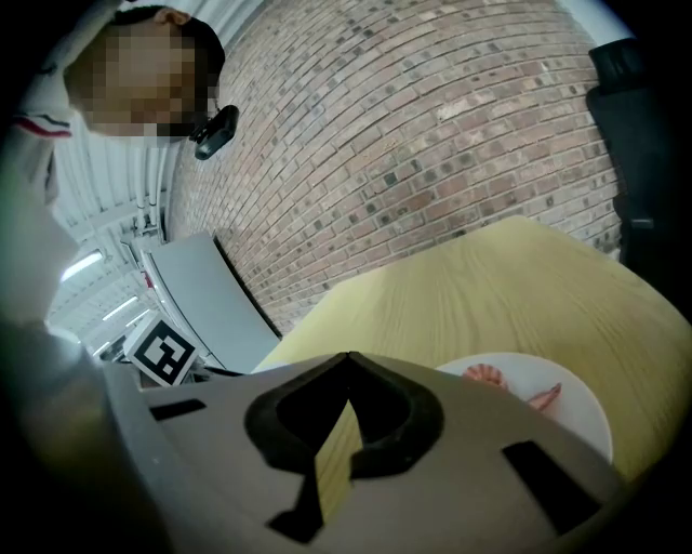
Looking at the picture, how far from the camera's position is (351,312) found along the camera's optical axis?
342 millimetres

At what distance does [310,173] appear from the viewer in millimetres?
646

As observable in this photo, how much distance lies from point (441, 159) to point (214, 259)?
1569 millimetres

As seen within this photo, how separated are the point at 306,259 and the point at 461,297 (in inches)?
30.78

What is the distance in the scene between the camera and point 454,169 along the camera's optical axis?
44.0cm

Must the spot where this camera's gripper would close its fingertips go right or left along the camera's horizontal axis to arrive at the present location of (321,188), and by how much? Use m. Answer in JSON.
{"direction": "left", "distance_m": 0.107}

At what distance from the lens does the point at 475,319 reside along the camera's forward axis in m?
0.15

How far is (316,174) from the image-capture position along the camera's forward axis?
2.096ft

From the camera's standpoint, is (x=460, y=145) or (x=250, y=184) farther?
(x=250, y=184)

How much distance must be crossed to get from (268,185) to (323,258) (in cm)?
49.1

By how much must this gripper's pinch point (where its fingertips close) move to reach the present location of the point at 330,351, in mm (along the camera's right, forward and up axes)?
(-22, 144, -79)

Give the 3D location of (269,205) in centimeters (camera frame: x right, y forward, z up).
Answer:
(-42.8, 80.6, 36.1)

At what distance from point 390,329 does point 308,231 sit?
0.68 metres

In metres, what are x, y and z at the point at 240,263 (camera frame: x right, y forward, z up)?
(-0.867, 1.175, 0.060)

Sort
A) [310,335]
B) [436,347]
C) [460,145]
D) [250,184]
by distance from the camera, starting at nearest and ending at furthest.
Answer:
1. [436,347]
2. [310,335]
3. [460,145]
4. [250,184]

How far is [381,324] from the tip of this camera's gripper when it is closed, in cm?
15.8

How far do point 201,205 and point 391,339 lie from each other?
5.766ft

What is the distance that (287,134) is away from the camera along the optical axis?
591 millimetres

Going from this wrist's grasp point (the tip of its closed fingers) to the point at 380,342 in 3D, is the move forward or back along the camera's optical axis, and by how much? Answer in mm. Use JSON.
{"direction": "forward", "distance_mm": 104}

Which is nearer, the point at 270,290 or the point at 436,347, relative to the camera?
the point at 436,347

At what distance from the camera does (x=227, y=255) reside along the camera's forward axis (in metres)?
1.22

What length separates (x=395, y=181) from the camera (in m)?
0.54

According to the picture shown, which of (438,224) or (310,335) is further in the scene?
(438,224)

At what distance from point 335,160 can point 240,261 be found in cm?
106.2

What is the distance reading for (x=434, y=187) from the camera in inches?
19.54

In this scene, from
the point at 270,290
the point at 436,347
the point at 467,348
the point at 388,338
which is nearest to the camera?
the point at 467,348

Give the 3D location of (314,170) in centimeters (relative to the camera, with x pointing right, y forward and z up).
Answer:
(-14.7, 63.4, 43.6)
